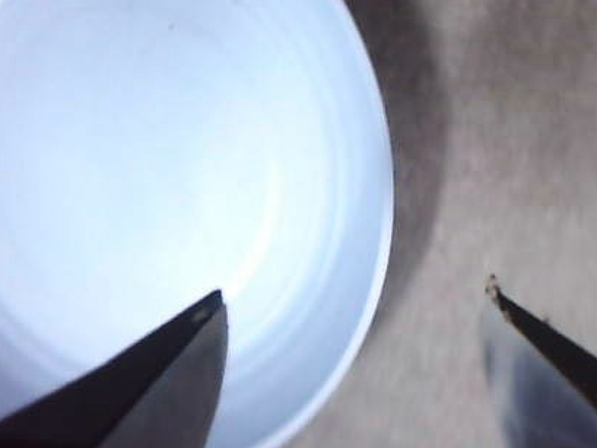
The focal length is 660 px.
(1) what depth is pixel (499, 231) at
No need to be exact. Reply in plain English.
Solution: Estimated at 20 centimetres.
(2) Could you figure out which of pixel (3, 343) and pixel (437, 413) is farther away? Reply in plain English.
Solution: My answer is pixel (3, 343).
(3) How far is pixel (370, 429) located from pixel (3, 343)? No need to be exact. Reply in plain English.
Solution: Around 14 centimetres, point to point.
(4) Who is nearer to the camera, pixel (489, 348) or pixel (431, 419)? Reply in plain English.
Solution: Pretty sure it's pixel (489, 348).
